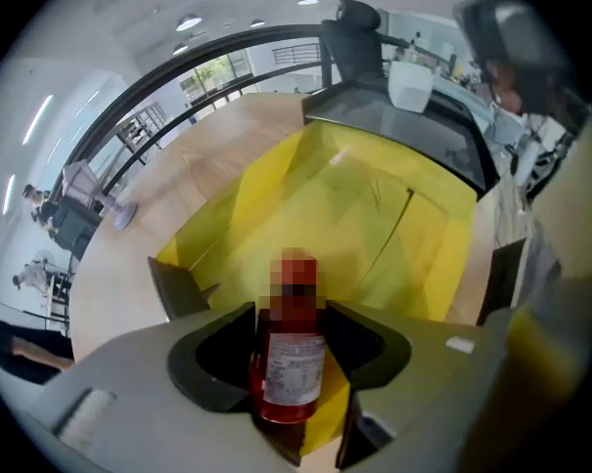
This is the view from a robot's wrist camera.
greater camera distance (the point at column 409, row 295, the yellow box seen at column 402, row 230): yellow box seen at column 402, row 230
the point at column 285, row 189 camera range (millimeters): 178
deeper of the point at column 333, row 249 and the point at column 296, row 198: point at column 296, row 198
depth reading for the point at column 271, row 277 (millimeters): 134
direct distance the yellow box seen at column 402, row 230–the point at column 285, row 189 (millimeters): 141
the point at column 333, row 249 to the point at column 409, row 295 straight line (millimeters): 82
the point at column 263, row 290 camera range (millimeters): 132
